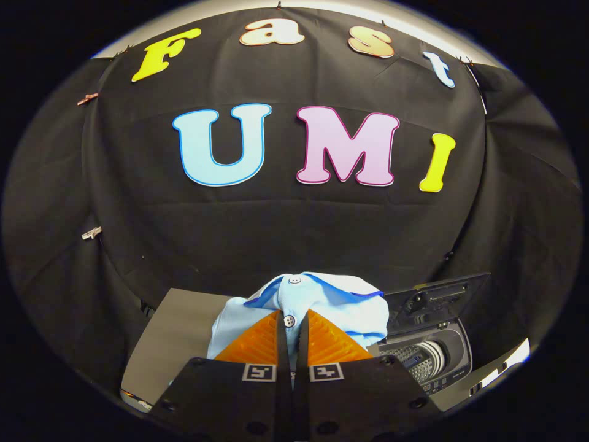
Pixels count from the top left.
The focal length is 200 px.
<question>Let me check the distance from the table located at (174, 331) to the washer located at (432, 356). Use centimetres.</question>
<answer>71.8 cm</answer>
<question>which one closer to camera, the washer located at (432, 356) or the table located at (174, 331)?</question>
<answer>the table</answer>
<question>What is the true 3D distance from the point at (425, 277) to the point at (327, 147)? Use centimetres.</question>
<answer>99.2 cm</answer>
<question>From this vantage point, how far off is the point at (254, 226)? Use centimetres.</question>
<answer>73.6 cm</answer>
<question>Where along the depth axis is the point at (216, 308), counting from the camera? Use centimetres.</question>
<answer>30.3 cm</answer>
